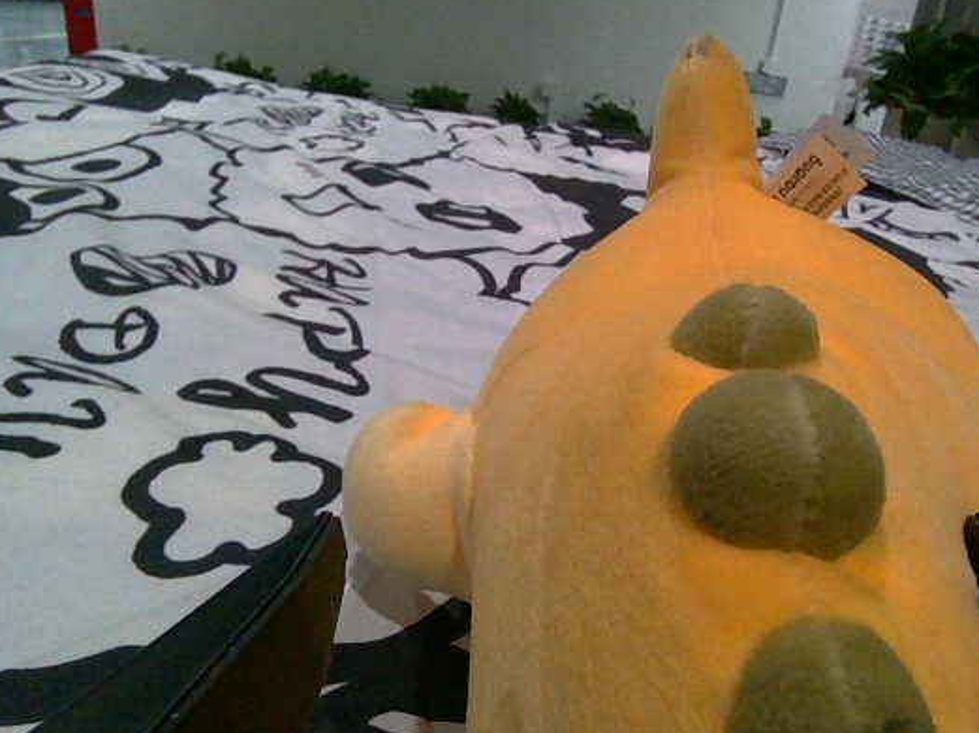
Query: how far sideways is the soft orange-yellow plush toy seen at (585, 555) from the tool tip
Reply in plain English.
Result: Roughly 0.8 cm to the left for the soft orange-yellow plush toy seen at (585, 555).
